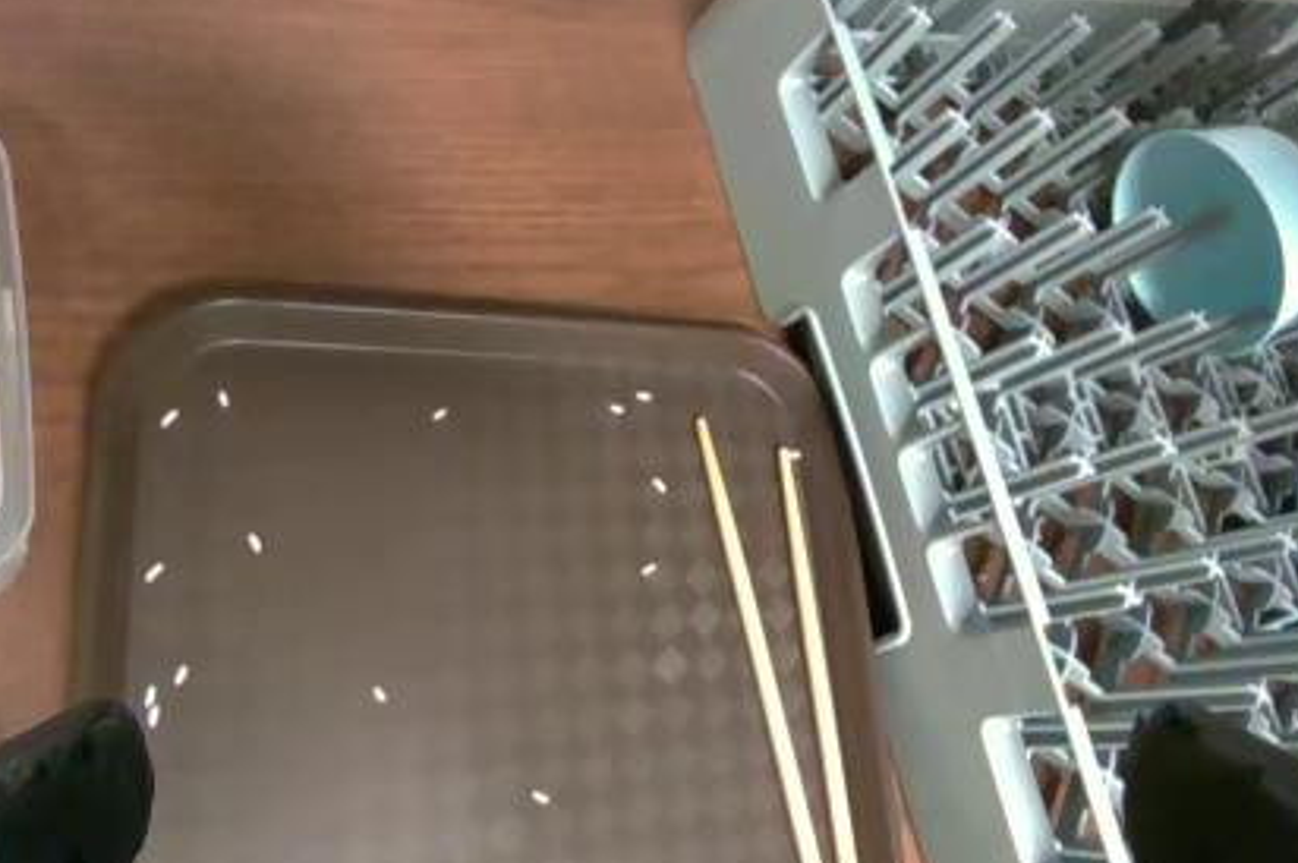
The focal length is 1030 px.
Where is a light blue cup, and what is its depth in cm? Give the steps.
Pixel: (1236, 184)
Edge pixels: (1227, 127), (1227, 351)
Size in pixels = 351 − 127 = 224 px
Physical size ≈ 10.9 cm
Depth = focal length × physical size ÷ size in pixels = 1030 × 10.9 ÷ 224 = 50.1 cm
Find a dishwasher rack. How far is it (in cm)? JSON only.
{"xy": [968, 285], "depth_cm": 52.0}
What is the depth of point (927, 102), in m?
0.53
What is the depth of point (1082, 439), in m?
0.52
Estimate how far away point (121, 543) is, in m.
0.34
